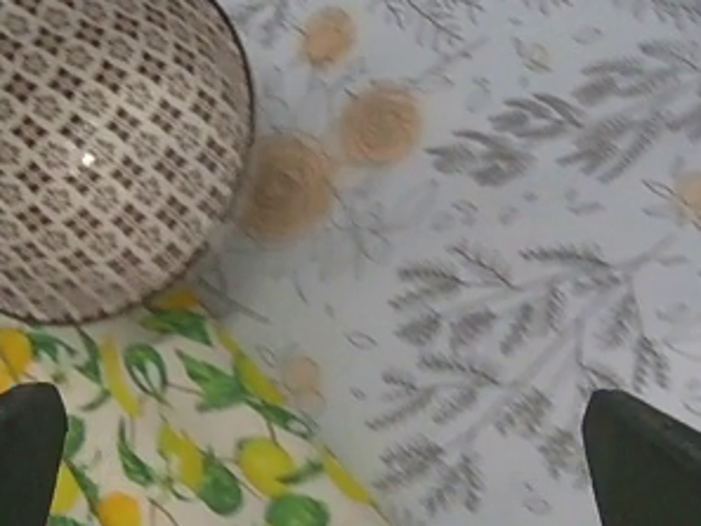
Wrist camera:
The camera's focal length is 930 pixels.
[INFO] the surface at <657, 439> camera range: 4.6 in
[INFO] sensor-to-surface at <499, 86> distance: 12.1 in
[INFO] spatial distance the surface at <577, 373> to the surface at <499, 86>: 3.8 in
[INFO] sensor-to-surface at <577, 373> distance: 11.2 in
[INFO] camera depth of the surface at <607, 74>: 11.7 in
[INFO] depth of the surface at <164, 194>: 12.8 in
